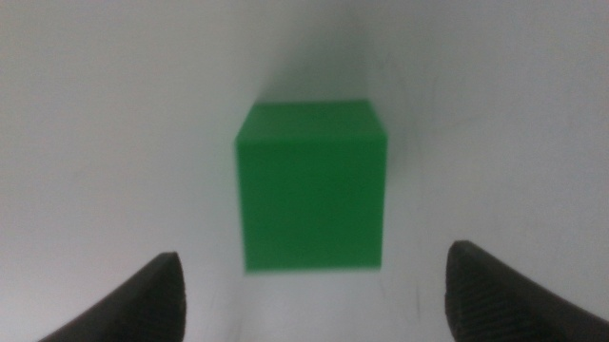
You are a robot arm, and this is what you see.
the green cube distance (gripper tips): 1.3 inches
